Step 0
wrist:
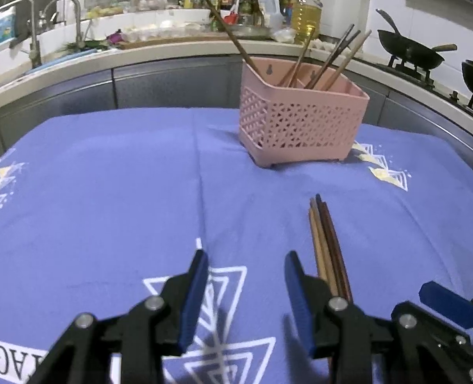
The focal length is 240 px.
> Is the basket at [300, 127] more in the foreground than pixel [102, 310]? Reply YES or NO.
NO
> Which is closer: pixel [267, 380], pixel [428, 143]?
Pixel [267, 380]
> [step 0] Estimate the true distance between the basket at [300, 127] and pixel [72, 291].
29 cm
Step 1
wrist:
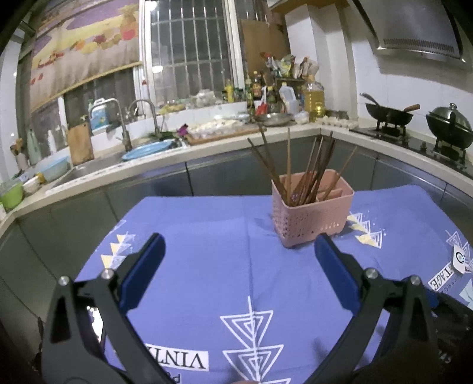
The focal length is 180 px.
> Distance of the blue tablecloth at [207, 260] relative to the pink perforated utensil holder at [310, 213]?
22 cm
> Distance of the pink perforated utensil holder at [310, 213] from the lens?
32 cm
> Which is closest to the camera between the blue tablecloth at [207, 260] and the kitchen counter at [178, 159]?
The blue tablecloth
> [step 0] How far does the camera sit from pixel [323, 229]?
22 cm
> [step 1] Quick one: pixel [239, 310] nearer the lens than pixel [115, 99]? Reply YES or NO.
YES
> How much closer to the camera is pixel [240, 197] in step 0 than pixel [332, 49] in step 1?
72 cm
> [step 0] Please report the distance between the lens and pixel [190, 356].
13 cm
